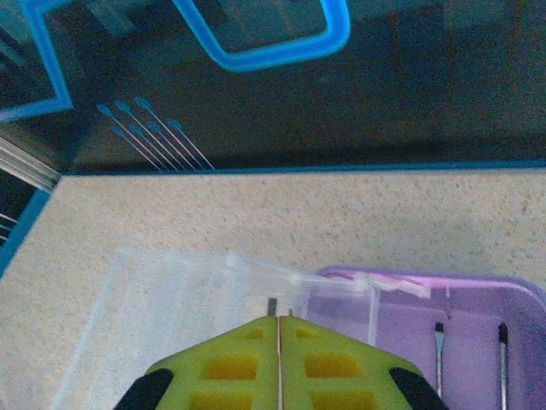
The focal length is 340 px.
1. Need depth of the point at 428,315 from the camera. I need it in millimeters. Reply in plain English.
The point at 428,315 has a depth from the camera of 273 millimeters.
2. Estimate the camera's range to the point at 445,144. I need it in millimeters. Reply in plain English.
The z-distance from the camera to the point at 445,144 is 325 millimeters.
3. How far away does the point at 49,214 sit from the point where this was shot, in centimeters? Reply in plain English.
Seen from the camera, the point at 49,214 lies at a depth of 60.6 centimeters.
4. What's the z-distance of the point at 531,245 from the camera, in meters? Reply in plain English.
The point at 531,245 sits 0.271 meters from the camera.
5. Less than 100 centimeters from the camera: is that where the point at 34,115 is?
yep
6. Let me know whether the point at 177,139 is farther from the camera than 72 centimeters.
nope
